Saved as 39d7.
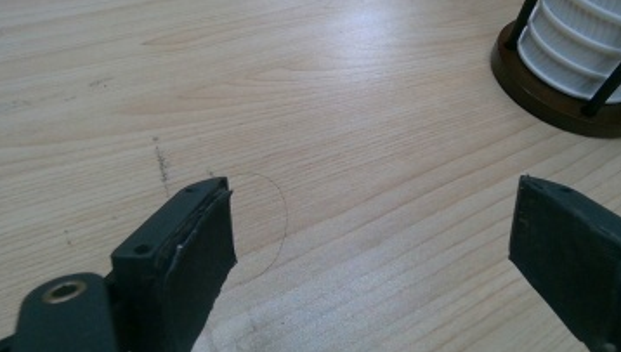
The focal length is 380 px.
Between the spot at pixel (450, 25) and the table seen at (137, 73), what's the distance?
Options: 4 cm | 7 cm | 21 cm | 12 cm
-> 21 cm
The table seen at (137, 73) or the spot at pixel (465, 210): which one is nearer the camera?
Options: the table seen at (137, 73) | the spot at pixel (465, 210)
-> the spot at pixel (465, 210)
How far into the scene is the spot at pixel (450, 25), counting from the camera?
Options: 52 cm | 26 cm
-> 26 cm
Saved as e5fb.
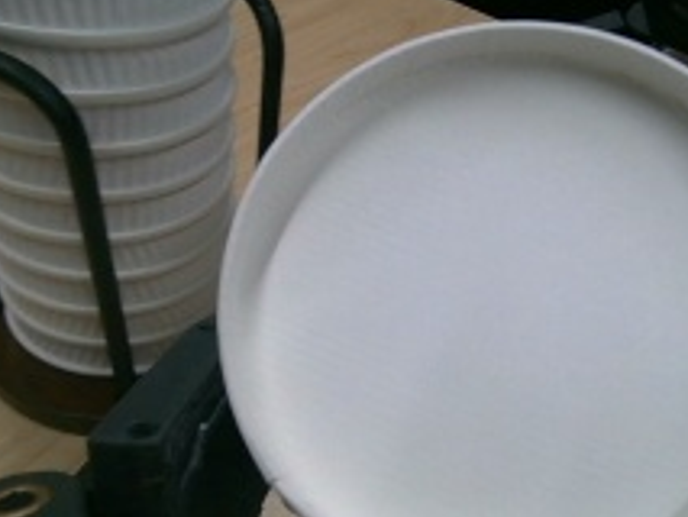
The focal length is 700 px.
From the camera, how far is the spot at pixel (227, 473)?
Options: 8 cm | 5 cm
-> 8 cm
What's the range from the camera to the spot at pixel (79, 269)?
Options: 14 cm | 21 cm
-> 21 cm
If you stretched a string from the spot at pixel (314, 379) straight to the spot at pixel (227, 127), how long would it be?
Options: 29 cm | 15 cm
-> 15 cm
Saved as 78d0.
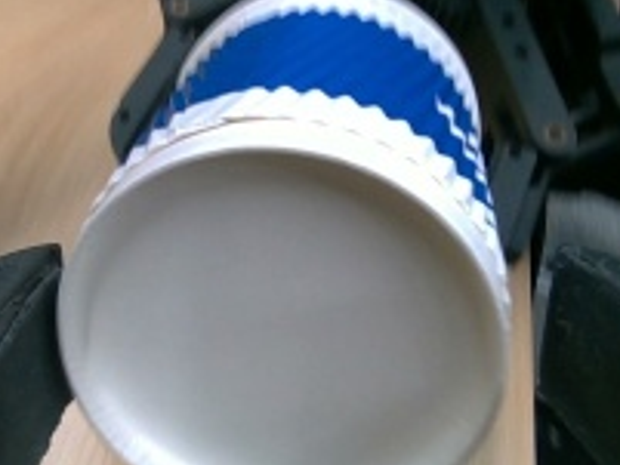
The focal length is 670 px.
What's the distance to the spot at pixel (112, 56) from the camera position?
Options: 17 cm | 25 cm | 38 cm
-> 38 cm
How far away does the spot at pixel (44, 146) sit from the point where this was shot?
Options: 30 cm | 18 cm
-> 30 cm
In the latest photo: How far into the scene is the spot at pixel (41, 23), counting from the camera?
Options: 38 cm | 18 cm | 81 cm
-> 38 cm
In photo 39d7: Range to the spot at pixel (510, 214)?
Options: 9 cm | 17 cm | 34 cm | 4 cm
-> 17 cm
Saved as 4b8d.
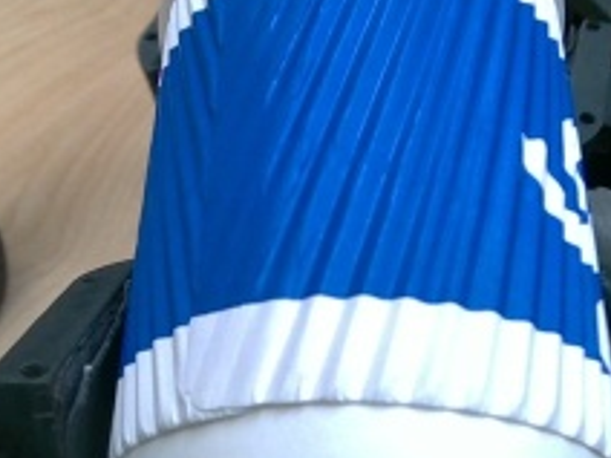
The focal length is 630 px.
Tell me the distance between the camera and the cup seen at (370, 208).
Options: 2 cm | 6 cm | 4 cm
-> 6 cm
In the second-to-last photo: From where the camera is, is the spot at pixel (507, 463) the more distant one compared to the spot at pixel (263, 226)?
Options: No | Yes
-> Yes
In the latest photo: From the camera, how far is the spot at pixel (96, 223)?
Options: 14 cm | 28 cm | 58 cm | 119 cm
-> 28 cm
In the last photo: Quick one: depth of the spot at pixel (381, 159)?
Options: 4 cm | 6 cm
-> 6 cm
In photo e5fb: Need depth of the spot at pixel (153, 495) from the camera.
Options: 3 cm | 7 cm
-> 7 cm
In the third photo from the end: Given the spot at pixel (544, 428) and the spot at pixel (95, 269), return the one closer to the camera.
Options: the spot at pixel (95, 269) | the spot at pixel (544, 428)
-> the spot at pixel (544, 428)
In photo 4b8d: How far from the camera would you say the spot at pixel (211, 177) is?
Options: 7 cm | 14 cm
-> 7 cm
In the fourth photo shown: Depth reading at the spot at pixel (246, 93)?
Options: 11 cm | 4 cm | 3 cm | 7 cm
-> 7 cm
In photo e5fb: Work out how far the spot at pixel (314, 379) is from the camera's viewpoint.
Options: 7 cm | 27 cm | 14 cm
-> 7 cm
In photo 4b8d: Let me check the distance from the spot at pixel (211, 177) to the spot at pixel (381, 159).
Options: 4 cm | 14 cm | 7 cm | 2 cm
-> 2 cm
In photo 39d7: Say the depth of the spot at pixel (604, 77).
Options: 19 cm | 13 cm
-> 19 cm
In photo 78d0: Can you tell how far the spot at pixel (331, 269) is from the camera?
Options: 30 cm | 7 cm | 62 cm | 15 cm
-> 7 cm
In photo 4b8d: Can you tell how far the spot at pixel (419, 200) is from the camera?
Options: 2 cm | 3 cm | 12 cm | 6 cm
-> 6 cm
